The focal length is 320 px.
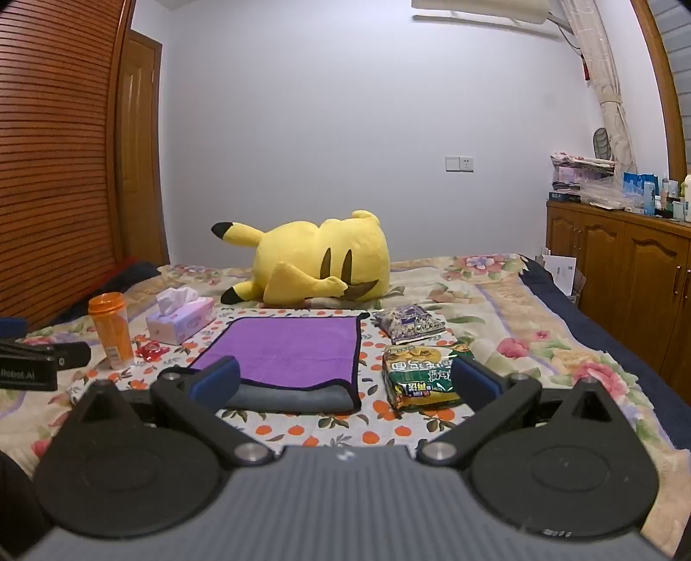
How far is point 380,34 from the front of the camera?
1552mm

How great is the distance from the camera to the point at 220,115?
179.6cm

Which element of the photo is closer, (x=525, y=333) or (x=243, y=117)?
(x=525, y=333)

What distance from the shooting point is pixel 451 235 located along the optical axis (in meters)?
1.872

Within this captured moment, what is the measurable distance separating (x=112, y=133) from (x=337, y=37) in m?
1.465

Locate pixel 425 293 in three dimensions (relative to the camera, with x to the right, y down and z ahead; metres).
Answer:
(0.226, 0.028, 0.909)

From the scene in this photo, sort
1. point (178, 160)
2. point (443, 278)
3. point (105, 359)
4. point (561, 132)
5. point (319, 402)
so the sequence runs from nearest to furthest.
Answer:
point (319, 402) < point (105, 359) < point (443, 278) < point (561, 132) < point (178, 160)

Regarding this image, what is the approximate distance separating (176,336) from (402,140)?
165.0 centimetres

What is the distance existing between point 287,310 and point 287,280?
0.076 metres

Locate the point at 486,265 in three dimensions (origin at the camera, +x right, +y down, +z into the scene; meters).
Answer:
(0.505, -0.066, 1.082)

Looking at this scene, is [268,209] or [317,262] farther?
[268,209]

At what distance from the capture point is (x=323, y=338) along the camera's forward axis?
62.8cm

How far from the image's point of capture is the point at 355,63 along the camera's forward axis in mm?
1630

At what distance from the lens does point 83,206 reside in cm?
80.6

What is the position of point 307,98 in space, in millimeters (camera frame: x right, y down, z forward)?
(-244, -1143, 1724)

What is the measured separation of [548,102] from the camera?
1.526m

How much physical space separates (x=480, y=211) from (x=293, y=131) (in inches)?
49.33

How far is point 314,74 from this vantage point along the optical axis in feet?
5.494

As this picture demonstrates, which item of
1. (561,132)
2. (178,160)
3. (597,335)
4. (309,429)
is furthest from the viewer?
(178,160)

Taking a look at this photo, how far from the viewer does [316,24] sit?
1562 mm

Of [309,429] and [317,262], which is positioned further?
[317,262]

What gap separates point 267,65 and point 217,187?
2.904ft

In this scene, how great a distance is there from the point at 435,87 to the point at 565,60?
105.2cm
